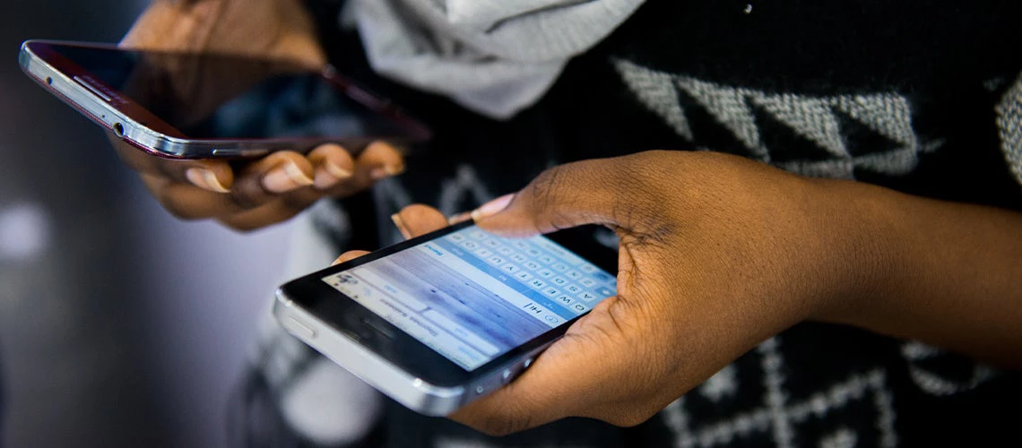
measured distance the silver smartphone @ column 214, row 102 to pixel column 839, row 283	0.20 m
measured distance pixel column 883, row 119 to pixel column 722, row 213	0.07 m
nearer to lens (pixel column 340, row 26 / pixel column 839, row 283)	pixel column 839, row 283
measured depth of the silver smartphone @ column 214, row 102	0.33 m
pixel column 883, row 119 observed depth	0.30 m
